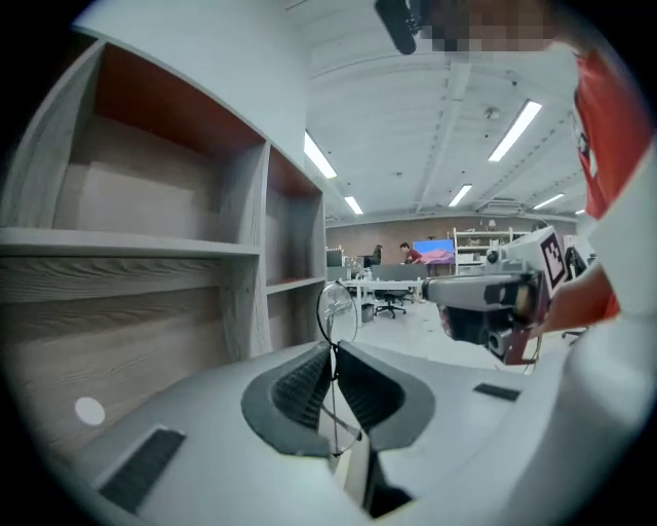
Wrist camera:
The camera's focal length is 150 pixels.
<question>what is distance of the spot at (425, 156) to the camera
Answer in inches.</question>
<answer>approx. 84.0 inches</answer>
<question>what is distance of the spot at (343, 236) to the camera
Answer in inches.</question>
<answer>approx. 188.6 inches</answer>
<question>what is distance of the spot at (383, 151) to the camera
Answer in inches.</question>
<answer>approx. 85.3 inches</answer>
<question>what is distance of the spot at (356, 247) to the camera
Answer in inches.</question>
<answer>approx. 186.5 inches</answer>
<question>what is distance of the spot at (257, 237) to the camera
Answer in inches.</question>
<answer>approx. 9.2 inches</answer>
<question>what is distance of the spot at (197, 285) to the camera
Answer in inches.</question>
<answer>approx. 9.0 inches</answer>
